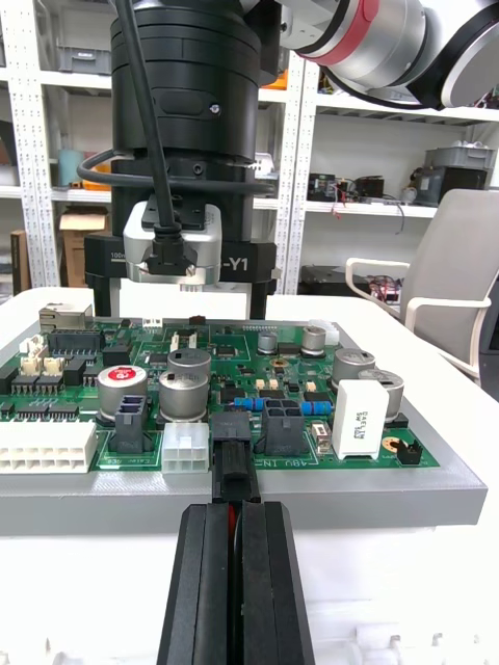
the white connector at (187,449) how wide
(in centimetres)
1.5 cm.
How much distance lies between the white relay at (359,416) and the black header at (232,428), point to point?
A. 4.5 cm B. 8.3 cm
A.
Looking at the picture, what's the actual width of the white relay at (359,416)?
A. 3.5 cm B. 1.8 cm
B.
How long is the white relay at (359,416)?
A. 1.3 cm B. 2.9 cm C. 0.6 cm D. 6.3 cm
B.
